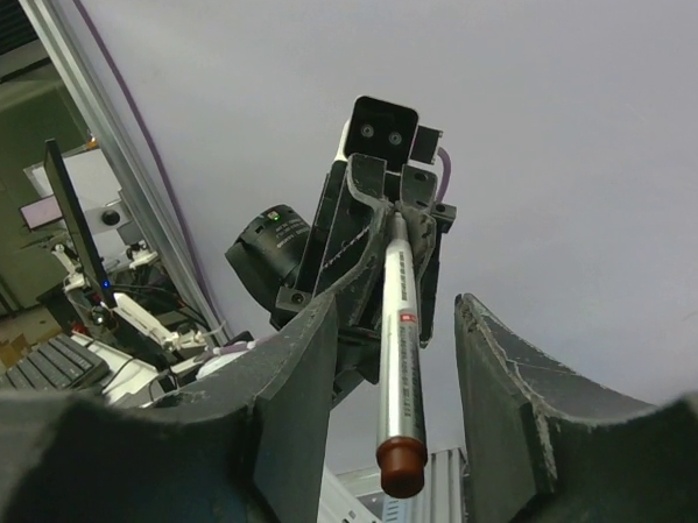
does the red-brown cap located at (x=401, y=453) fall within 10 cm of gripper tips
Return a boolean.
true

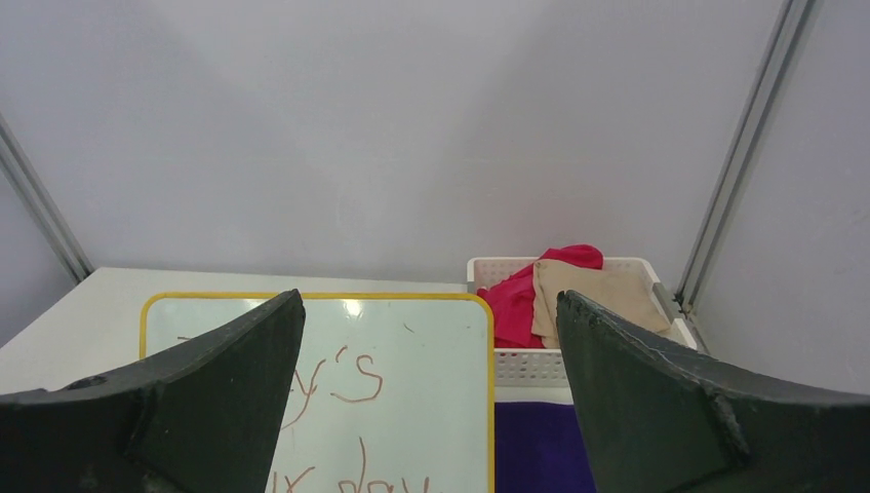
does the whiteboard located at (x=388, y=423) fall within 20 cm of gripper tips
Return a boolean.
false

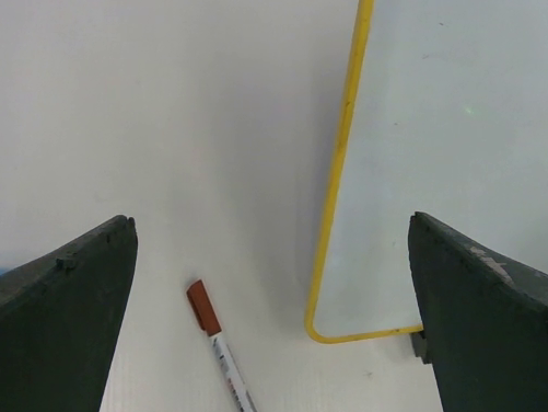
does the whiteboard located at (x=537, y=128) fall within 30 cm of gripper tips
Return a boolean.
true

